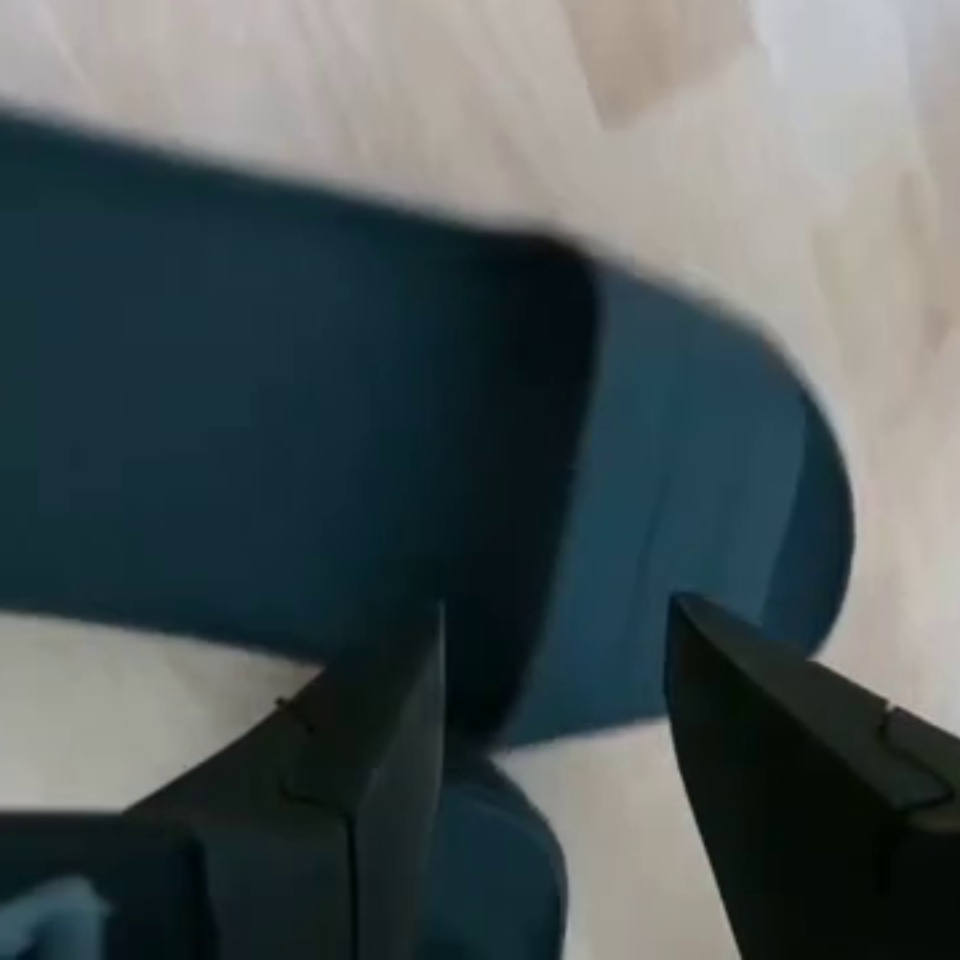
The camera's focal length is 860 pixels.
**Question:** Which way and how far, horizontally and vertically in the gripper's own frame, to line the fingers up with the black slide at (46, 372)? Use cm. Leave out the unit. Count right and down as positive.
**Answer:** [-8.5, -2.1]

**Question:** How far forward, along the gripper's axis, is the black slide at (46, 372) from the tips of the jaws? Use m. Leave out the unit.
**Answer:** 0.052

